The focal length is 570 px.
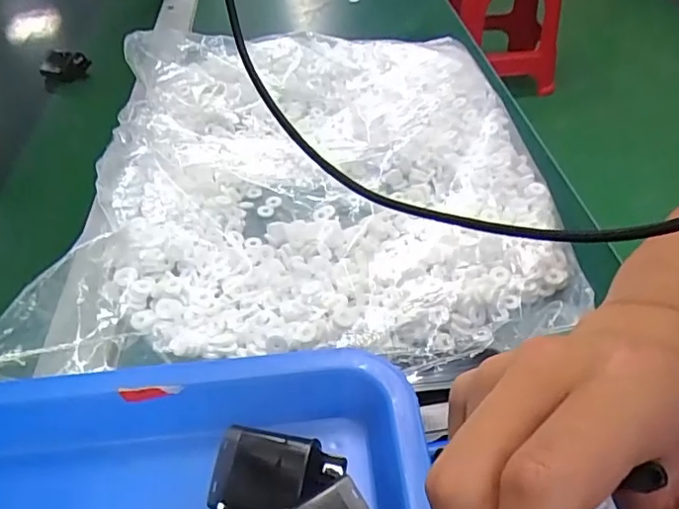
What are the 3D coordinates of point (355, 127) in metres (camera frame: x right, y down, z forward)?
(0.013, -0.108, 0.490)

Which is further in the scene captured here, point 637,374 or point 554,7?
point 554,7

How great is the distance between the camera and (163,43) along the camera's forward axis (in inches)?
22.09

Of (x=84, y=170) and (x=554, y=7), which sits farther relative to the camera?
(x=554, y=7)

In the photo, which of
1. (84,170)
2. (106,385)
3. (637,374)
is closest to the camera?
(637,374)

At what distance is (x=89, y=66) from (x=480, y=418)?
0.686 m

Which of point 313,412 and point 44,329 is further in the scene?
point 44,329

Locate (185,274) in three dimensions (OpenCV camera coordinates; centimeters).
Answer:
(-10.9, 1.4, 40.3)

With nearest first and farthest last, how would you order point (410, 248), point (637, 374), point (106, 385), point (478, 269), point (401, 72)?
point (637, 374)
point (106, 385)
point (478, 269)
point (410, 248)
point (401, 72)

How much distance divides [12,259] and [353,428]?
680 millimetres

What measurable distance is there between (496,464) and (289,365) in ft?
0.496

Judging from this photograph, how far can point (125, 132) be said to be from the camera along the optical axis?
0.489m

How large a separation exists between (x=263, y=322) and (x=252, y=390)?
0.283ft

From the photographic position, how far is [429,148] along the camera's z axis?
47.3cm

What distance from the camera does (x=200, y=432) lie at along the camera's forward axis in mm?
277

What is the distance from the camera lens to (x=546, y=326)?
347mm

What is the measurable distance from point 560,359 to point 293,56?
0.470m

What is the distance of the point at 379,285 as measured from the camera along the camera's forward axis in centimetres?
36.8

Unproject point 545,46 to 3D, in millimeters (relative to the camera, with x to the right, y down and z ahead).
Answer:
(725, -730, 2044)

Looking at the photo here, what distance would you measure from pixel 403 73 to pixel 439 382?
345 millimetres

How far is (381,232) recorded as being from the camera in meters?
0.415

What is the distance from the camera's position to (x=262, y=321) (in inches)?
14.02

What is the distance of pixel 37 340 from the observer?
0.333 metres
